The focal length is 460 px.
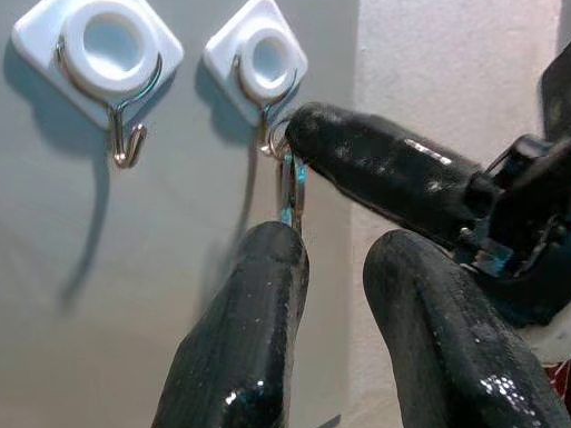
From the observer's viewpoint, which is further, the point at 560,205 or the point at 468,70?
the point at 468,70

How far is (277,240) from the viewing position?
8.9cm

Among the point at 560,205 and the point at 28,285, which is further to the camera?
the point at 28,285

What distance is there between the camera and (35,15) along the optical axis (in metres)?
0.134

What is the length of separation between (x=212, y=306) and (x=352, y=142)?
99mm

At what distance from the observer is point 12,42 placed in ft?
0.439

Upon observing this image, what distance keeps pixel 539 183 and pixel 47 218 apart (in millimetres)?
152

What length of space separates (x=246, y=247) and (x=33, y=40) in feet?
0.326

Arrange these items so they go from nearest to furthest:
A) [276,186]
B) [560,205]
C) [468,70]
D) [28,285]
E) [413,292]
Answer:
1. [413,292]
2. [560,205]
3. [28,285]
4. [276,186]
5. [468,70]

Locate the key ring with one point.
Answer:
(291, 181)

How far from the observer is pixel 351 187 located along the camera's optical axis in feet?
0.513

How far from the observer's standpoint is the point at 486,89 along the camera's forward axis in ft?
1.062

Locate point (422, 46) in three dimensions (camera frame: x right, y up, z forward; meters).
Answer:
(0.082, 0.101, 0.267)

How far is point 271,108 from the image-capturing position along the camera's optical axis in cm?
19.3

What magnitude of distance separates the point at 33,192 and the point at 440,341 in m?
0.133

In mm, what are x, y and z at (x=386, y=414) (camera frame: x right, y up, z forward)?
(70, -138, 307)

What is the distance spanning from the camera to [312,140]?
16.3cm

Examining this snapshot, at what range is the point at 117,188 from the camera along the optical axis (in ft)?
0.529
